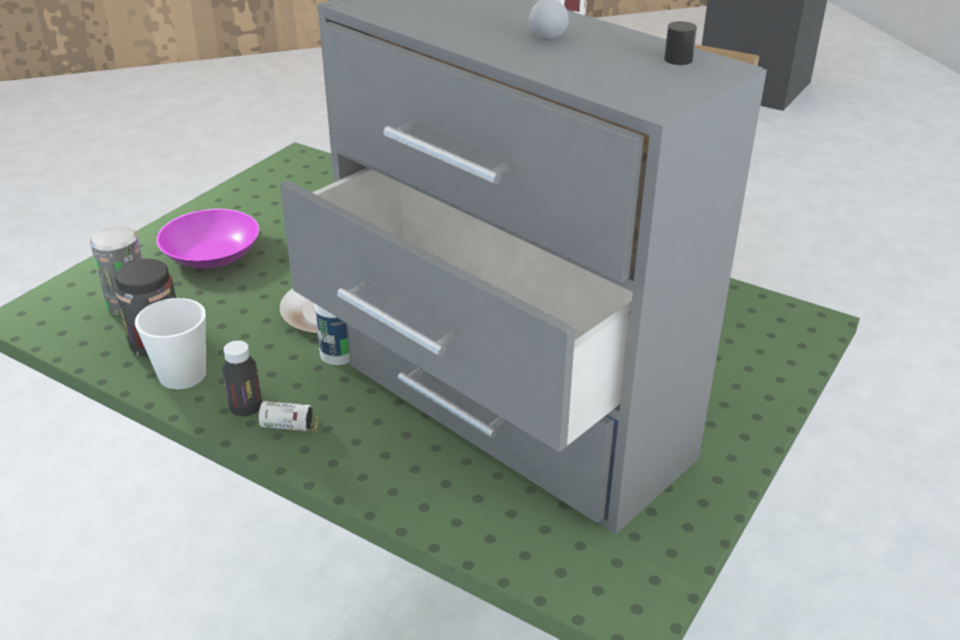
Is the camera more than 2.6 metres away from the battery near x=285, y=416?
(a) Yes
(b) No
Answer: (b)
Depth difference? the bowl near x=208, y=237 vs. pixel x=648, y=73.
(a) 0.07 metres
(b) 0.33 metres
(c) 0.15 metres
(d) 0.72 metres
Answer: (d)
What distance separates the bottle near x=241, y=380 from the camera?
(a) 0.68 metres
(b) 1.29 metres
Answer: (b)
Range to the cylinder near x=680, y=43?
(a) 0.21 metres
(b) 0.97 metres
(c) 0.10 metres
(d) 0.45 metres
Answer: (b)
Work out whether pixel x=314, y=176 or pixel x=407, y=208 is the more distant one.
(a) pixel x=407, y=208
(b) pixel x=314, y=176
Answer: (b)
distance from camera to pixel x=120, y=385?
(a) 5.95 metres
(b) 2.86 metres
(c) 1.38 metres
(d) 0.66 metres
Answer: (c)
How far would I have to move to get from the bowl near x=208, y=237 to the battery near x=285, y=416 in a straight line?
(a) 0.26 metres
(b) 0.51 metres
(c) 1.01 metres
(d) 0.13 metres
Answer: (b)
